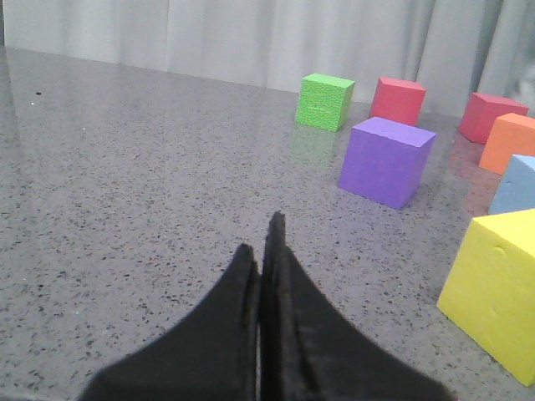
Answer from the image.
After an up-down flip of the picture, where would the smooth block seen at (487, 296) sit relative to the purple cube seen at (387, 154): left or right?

Right

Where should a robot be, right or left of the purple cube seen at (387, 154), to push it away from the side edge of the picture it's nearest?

Right

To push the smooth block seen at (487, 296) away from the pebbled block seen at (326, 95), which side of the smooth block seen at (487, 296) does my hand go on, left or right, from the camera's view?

Left

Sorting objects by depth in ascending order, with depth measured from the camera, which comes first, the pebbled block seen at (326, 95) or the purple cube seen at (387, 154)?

The purple cube

